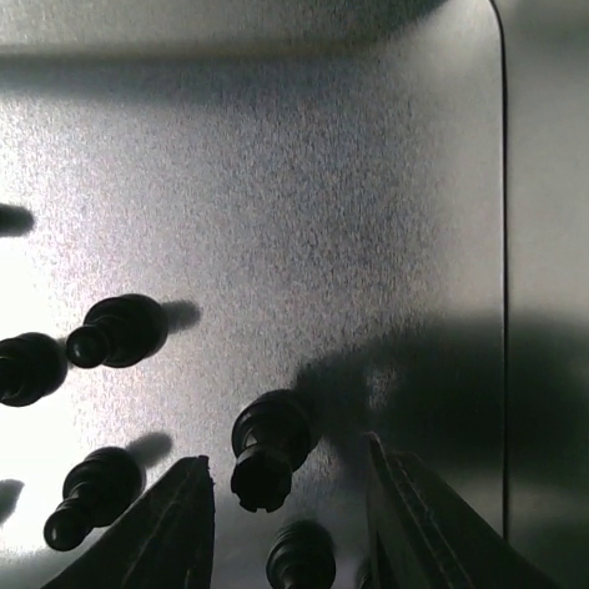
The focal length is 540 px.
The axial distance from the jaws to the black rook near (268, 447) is 0.7 cm.
